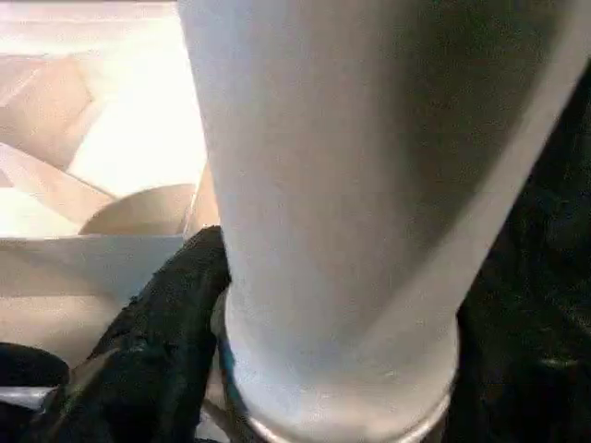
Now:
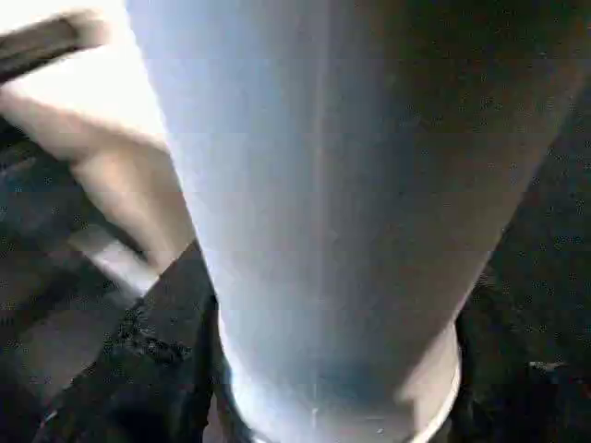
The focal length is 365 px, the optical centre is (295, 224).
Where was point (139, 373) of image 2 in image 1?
on the gripper
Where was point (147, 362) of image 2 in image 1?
on the gripper
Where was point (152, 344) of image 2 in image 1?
on the gripper
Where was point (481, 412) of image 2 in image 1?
on the gripper
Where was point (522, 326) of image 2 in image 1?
on the gripper
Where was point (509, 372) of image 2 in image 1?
on the gripper
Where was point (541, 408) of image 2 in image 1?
on the gripper
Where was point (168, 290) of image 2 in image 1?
on the gripper
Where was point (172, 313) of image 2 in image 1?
on the gripper
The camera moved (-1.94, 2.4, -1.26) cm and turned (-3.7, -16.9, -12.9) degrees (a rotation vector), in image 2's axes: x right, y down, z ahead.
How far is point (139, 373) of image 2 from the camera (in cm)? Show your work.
Match in image 1: it moves with the camera, so can't triangulate
Depth by eye ≈ 6.7 cm
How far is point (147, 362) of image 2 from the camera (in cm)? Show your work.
Match in image 1: it moves with the camera, so can't triangulate
Depth by eye ≈ 6.9 cm
